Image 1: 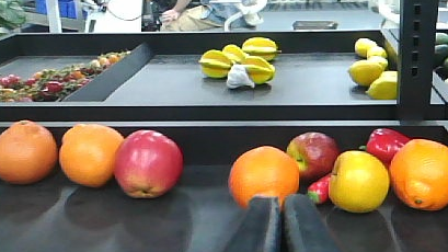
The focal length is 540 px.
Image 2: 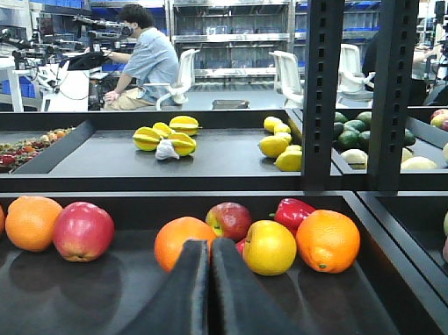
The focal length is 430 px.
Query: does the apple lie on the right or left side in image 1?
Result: left
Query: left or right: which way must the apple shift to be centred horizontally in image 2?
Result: right
